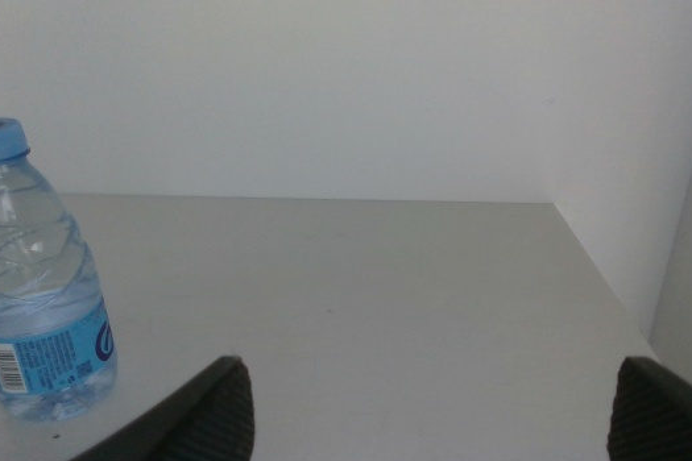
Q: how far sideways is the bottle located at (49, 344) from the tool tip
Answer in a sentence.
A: The sideways correction needed to align the end effector with the bottle located at (49, 344) is 19.1 cm left.
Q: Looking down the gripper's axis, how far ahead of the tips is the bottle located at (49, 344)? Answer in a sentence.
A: In the pointing direction, the distance still to close between the jaws and the bottle located at (49, 344) is 17.1 cm.
